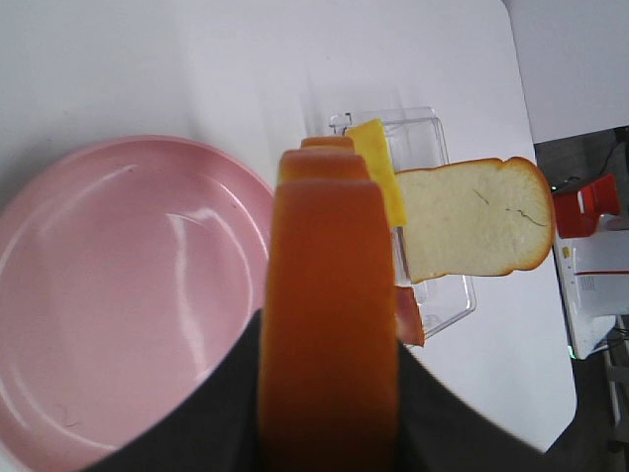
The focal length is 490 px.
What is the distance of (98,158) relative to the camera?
28.1 cm

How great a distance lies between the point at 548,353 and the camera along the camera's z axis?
666 mm

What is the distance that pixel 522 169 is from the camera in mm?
404

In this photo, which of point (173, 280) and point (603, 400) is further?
point (603, 400)

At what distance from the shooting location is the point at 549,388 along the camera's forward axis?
661mm

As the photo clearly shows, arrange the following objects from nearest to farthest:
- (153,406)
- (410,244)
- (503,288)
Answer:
1. (153,406)
2. (410,244)
3. (503,288)

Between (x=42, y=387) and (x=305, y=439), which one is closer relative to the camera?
(x=305, y=439)

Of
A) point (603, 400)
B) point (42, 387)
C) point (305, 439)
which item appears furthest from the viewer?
point (603, 400)

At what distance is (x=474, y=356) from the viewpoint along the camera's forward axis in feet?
1.822

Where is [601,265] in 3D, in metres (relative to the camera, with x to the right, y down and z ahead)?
(0.961, 0.097, 1.661)

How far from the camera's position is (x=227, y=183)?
13.41 inches

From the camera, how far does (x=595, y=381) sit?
2.532 meters

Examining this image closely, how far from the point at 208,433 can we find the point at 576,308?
6.301ft

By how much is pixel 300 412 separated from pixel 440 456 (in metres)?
0.019

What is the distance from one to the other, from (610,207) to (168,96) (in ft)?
6.192

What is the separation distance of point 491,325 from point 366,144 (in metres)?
0.330

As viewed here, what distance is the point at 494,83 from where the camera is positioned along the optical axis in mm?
623

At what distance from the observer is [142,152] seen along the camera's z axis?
11.81 inches

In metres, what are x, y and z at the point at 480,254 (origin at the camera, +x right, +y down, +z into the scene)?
(0.146, 0.016, 0.433)

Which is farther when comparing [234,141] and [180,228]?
[234,141]

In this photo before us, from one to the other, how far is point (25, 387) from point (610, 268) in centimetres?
178.5

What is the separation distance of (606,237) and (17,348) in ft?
5.797

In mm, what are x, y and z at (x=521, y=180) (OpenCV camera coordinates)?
(171, -46, 405)
